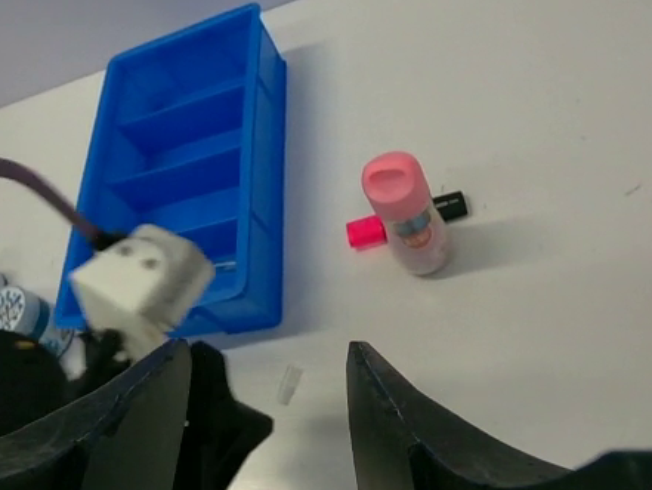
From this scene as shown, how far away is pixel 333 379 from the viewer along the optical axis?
48.0 cm

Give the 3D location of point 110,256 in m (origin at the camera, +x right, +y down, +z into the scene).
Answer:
(-0.105, 0.006, 0.275)

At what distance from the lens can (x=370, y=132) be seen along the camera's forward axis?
1.959 ft

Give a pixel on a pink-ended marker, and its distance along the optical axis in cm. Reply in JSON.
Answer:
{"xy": [364, 233], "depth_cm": 52.2}

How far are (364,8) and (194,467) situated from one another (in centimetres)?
56.1

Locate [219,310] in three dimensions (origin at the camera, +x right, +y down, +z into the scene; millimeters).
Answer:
(-91, 55, 487)

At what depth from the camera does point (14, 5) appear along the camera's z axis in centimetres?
73.6

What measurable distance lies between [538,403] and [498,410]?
0.092 ft

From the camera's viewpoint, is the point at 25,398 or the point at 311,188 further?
the point at 311,188

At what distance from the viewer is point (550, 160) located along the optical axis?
51.1 centimetres

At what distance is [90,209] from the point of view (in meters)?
0.575

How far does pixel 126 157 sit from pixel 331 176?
24.3 cm

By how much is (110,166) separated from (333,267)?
0.905 feet

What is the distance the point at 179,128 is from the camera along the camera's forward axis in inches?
25.91

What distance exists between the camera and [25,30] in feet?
2.525

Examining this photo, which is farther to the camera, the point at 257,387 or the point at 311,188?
the point at 311,188

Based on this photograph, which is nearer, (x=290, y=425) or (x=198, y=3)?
(x=290, y=425)

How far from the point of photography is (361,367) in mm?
121
